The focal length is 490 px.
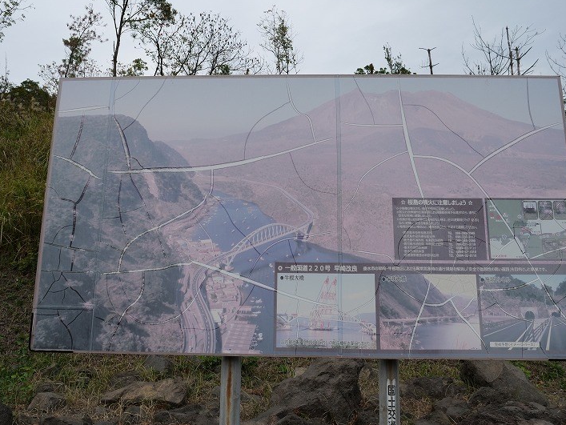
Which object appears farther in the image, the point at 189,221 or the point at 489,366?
the point at 489,366

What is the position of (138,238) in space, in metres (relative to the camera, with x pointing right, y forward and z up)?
(-0.92, 3.09, -0.16)

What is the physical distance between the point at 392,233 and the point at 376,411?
2464 millimetres

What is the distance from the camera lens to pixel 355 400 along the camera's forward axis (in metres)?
4.70

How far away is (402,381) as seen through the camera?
5.65 m

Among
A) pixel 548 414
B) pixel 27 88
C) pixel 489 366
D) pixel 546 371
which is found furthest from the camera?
pixel 27 88

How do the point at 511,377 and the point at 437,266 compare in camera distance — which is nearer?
the point at 437,266

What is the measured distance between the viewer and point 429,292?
293cm

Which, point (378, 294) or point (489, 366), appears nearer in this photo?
point (378, 294)

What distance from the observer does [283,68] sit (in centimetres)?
1420

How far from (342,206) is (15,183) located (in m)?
6.26

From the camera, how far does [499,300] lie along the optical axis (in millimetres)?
2923

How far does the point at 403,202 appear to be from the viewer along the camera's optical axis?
120 inches

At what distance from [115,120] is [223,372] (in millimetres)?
1800

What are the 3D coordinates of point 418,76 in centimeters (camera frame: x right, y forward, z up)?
(91, 330, 92)

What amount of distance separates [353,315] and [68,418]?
2650mm

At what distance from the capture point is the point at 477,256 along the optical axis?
9.75 ft

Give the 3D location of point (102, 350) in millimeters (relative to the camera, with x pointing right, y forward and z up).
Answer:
(-1112, 3002, -851)

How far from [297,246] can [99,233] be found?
4.17 ft

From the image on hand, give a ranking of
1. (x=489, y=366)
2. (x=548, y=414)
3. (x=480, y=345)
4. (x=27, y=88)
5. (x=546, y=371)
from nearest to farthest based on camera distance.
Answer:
(x=480, y=345) < (x=548, y=414) < (x=489, y=366) < (x=546, y=371) < (x=27, y=88)

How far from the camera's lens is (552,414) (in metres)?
4.54

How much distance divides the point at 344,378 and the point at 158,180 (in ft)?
9.19

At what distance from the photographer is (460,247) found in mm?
2978
